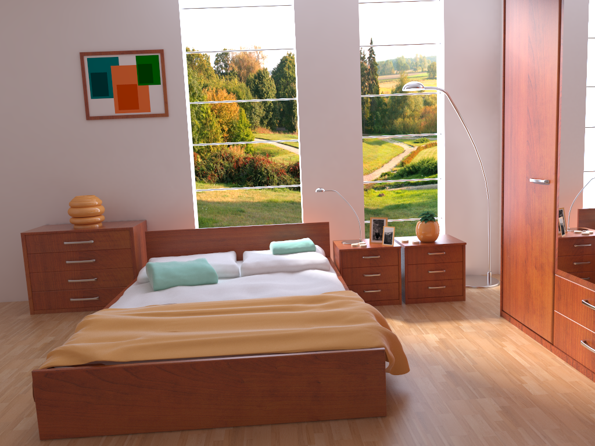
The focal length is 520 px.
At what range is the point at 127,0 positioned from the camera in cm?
397

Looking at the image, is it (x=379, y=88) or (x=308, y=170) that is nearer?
(x=308, y=170)

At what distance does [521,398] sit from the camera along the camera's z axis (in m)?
2.27

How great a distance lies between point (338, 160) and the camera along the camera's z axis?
4.22 metres

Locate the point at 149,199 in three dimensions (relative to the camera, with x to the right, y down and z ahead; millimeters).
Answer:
(-1206, -191, 4185)

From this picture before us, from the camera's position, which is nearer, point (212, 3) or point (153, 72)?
point (153, 72)

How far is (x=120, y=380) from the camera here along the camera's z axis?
6.82ft

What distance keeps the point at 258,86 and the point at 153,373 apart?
464cm

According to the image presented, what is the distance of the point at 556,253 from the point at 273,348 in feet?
5.11

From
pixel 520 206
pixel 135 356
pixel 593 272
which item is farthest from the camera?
pixel 520 206

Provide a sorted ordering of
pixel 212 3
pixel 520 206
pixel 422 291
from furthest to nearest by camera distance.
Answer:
1. pixel 212 3
2. pixel 422 291
3. pixel 520 206

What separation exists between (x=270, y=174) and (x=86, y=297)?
2969mm

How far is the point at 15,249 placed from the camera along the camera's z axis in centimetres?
418

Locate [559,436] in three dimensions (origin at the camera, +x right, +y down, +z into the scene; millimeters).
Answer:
(997, 813, 1962)

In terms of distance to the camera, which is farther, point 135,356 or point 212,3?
point 212,3

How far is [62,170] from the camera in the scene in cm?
412

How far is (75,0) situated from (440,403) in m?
3.81

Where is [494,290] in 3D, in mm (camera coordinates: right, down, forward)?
(1506, 514, 3945)

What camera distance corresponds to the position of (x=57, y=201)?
163 inches

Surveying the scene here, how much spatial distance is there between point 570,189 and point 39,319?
3.53 meters

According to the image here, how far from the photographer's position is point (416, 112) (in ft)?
19.8

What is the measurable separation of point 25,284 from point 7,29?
2.01m

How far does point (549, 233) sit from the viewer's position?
107 inches
